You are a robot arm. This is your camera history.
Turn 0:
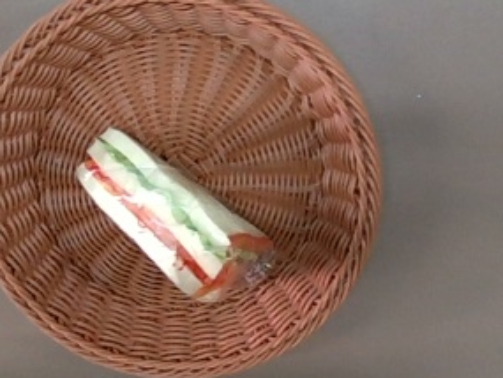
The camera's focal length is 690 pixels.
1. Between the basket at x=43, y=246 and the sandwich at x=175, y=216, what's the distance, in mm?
142 mm
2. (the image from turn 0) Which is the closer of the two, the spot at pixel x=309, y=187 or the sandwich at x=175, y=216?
the sandwich at x=175, y=216
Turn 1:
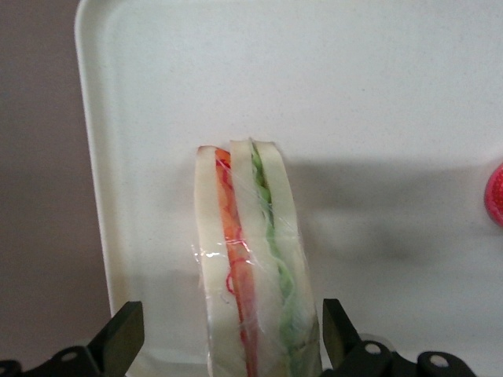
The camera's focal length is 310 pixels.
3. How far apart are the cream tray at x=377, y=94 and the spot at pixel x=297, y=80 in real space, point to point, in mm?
45 mm
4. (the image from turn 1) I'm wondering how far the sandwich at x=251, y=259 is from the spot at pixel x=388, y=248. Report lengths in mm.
108 mm
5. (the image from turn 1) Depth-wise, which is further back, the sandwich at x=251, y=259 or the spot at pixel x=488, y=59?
the spot at pixel x=488, y=59
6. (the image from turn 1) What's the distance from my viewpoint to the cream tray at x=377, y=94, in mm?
170 mm
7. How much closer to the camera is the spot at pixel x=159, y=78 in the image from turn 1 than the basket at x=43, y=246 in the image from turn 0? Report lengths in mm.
360 mm
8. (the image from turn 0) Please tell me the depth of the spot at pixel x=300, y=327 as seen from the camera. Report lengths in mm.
510 mm
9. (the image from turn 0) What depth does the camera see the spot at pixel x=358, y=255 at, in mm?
495 mm
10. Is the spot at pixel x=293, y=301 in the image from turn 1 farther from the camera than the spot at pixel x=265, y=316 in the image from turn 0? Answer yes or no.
no
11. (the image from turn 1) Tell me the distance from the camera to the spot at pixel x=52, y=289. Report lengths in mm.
215 mm
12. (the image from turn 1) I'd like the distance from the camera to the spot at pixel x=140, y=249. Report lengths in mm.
200 mm
